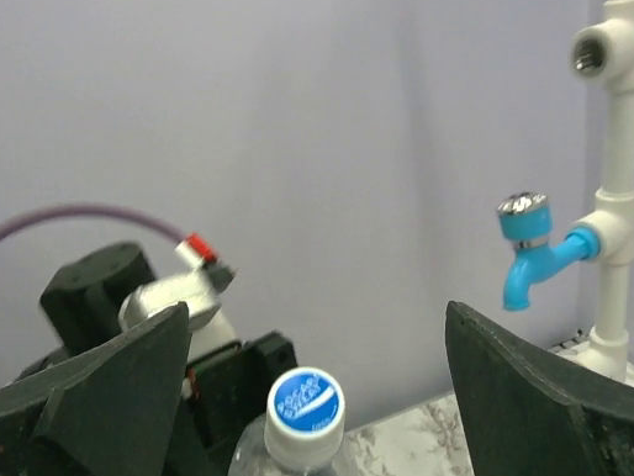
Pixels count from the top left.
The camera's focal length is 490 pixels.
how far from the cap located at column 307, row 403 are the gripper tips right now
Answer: Estimated at 1.9 in.
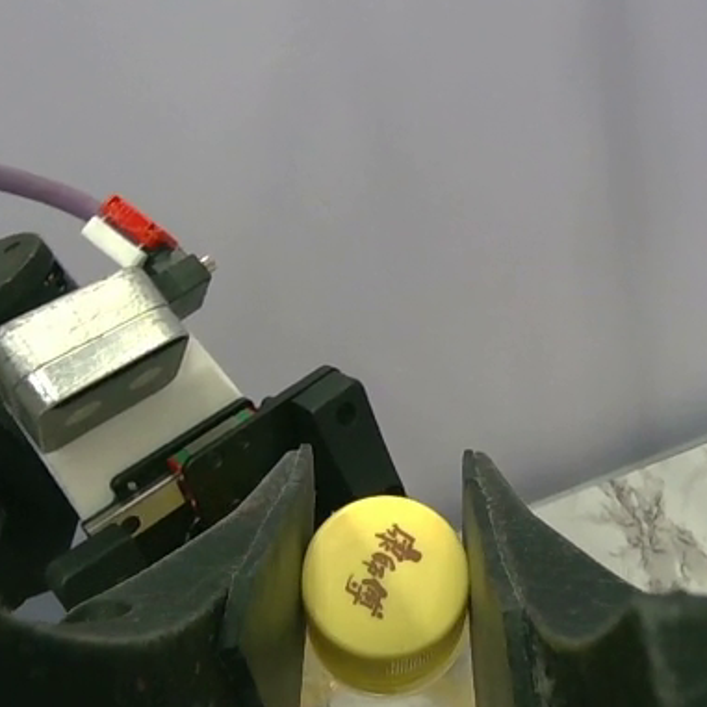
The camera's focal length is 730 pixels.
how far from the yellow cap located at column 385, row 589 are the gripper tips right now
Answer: Estimated at 1.4 in.
